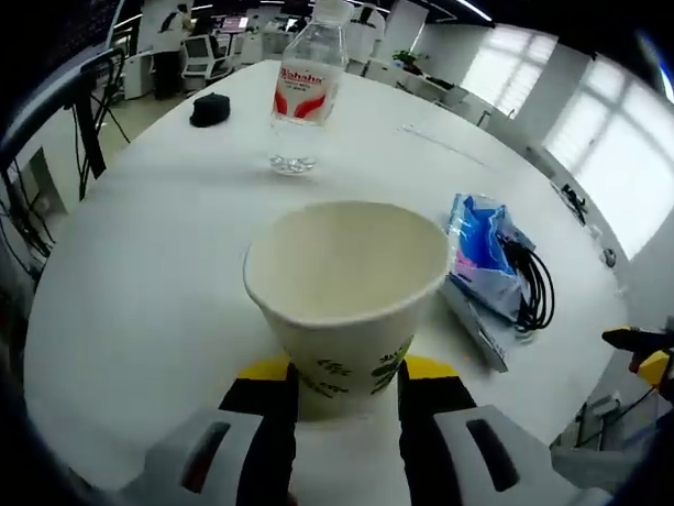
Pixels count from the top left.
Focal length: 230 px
* **front-most of the blue packet at (483, 252), the spot at pixel (364, 386):** The spot at pixel (364, 386).
* **distance the spot at pixel (246, 348) to the blue packet at (483, 252):** 8.3 inches.
* **farther from camera (the spot at pixel (246, 348) vs the spot at pixel (533, 316)):** The spot at pixel (533, 316).
* **the spot at pixel (453, 76) vs the spot at pixel (526, 186) nearer:** The spot at pixel (526, 186).
* **the spot at pixel (456, 79) compared to the spot at pixel (459, 432), nearer:** The spot at pixel (459, 432).
* **spatial distance the spot at pixel (364, 386) to the spot at pixel (533, 316):** 9.0 inches.
